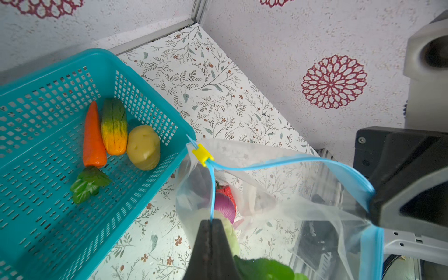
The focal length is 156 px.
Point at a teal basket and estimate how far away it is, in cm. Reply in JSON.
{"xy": [153, 93], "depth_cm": 31.7}
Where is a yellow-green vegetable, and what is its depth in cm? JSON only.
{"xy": [113, 126], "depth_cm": 32.2}
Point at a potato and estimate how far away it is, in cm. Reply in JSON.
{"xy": [143, 146], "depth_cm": 32.3}
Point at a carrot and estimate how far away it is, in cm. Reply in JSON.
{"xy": [93, 135], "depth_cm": 31.2}
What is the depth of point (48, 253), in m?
0.257
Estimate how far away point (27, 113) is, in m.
0.259
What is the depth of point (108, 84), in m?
0.347
